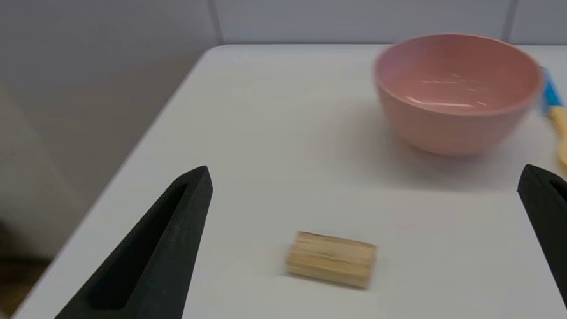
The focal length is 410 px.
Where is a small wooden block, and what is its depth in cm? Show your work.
Location: (332, 259)
Edge pixels: (291, 250), (371, 267)
Size in pixels = sqrt((371 - 291)**2 + (267 - 250)**2) = 82 px
Real size ~ 6.0 cm
Distance = focal length * real size / size in pixels = 410 * 6.0 / 82 = 30.0 cm
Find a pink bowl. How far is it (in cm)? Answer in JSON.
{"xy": [459, 82], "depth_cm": 43.2}
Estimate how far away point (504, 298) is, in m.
0.282
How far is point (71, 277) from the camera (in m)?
0.315
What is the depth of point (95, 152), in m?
0.783
